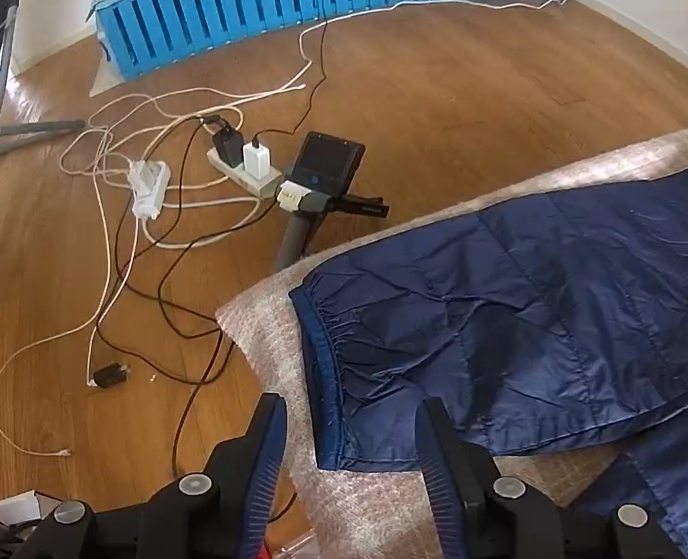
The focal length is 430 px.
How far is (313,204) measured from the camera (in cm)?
56.4

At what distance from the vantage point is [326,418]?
0.19 m

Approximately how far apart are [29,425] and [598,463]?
0.72 meters

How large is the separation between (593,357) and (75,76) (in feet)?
6.03

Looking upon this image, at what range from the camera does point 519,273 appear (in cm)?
22.9

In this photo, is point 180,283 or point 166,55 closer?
point 180,283

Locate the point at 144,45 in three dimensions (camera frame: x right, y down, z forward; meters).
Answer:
(-0.613, -0.725, 1.072)

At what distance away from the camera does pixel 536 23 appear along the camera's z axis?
1.16 metres

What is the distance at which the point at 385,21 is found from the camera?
1.17m

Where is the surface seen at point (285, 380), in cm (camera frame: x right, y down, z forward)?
(-3.1, 5.4, 22.4)

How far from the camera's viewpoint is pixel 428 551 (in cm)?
15.5

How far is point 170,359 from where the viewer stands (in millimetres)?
562

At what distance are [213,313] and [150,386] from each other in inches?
5.53

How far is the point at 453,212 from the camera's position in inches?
11.38

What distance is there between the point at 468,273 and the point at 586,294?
0.228 ft

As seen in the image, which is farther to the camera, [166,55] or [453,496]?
[166,55]

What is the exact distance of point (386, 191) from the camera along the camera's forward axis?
0.71 metres

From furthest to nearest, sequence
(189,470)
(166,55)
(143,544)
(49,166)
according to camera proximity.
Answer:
(166,55), (49,166), (189,470), (143,544)

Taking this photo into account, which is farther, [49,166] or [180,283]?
[49,166]

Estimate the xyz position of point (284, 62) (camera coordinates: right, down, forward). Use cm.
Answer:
(-15.7, -58.1, 103.6)

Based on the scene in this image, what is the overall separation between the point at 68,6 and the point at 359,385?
2483 mm

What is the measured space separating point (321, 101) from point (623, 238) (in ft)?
2.59

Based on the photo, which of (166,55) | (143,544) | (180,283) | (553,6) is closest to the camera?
(143,544)
